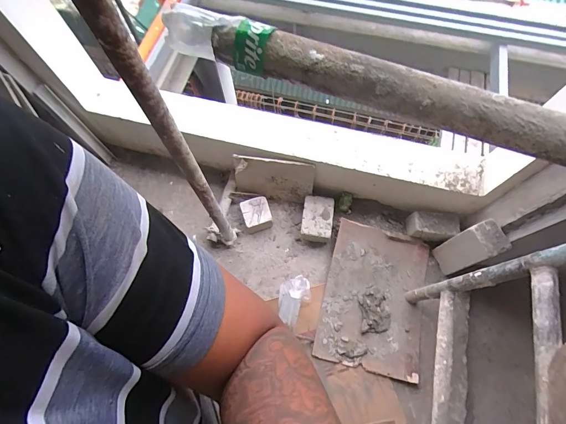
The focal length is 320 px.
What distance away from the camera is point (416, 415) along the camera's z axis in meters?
1.341

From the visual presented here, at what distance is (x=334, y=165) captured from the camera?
1364 millimetres

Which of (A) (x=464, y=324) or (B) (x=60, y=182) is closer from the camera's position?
(B) (x=60, y=182)

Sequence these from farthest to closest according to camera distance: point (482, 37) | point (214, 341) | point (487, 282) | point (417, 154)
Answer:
1. point (482, 37)
2. point (417, 154)
3. point (487, 282)
4. point (214, 341)

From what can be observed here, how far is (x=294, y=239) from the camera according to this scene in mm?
1580

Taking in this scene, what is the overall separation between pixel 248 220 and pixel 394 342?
2.826 feet

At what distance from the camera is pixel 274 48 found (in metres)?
0.326

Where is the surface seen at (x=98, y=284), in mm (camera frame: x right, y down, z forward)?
(-100, 39, 173)

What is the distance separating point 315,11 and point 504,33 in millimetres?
1357

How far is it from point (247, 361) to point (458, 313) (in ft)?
5.107

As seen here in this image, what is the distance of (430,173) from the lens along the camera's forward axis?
4.359 feet

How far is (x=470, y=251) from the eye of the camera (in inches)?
49.91

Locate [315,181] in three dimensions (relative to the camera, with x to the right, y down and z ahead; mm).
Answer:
(151, -140, 1487)

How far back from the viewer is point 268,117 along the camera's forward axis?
150.8 cm

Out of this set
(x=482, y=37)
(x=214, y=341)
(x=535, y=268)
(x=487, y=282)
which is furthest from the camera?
(x=482, y=37)

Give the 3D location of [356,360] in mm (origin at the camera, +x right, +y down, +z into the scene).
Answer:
(320, 641, 1383)

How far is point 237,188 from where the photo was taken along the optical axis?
1658 mm

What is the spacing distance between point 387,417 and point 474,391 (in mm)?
434

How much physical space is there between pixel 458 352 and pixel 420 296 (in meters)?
0.304

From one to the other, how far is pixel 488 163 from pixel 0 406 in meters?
1.582

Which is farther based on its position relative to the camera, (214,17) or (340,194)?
(340,194)

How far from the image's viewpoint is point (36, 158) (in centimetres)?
15.5

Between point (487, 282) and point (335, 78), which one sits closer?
point (335, 78)
